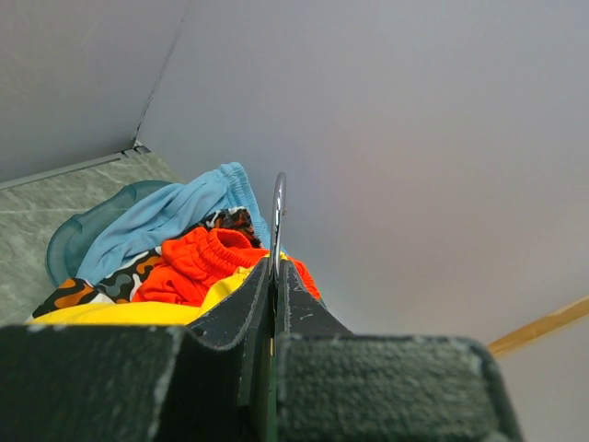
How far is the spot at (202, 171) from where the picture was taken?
The depth is 26.5 inches.
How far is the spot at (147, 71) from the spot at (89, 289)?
They're about 15.4 inches apart.
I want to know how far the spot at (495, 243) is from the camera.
Estimated at 19.9 inches.
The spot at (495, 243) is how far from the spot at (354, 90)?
Best guess: 11.6 inches.
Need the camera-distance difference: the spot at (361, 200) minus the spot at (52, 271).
7.8 inches farther.
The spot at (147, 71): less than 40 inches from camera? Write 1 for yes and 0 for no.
1
